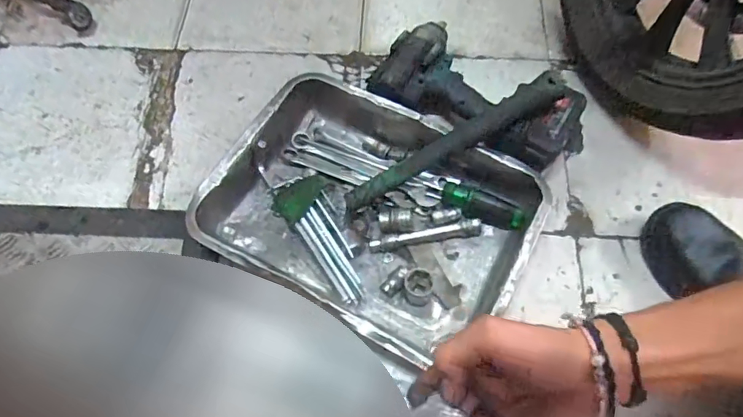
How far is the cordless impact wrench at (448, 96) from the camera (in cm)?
68.4
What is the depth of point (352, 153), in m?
0.587
